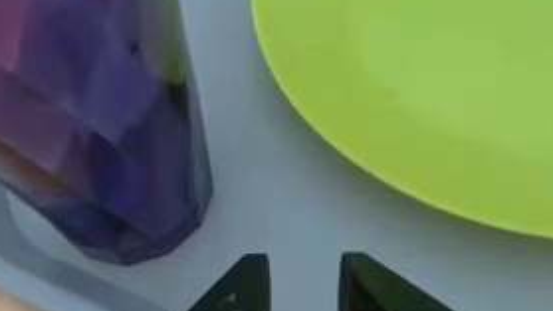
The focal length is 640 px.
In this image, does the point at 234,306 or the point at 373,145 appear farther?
the point at 373,145

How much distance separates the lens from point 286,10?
27.9 cm

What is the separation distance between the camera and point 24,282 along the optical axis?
0.735ft

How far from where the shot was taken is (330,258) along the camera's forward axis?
0.764ft

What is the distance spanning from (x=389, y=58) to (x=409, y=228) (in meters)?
0.070

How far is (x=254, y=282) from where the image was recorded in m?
0.093

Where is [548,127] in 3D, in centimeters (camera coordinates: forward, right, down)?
(24.0, 9.9, -1.0)

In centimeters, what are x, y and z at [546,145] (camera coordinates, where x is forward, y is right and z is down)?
(23.5, 9.7, -0.3)

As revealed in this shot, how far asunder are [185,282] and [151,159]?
2.59 inches

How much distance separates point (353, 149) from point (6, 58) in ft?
0.434

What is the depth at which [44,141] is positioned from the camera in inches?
6.14

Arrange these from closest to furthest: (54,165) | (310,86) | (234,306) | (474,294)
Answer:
(234,306) → (54,165) → (474,294) → (310,86)

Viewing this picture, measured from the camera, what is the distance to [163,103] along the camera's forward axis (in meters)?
0.175

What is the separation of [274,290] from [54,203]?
8.5 cm

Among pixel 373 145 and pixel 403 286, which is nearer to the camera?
pixel 403 286

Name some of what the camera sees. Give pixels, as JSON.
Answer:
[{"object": "cup", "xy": [4, 34]}]

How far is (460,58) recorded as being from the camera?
26.4 centimetres

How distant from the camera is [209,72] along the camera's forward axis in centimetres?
28.6
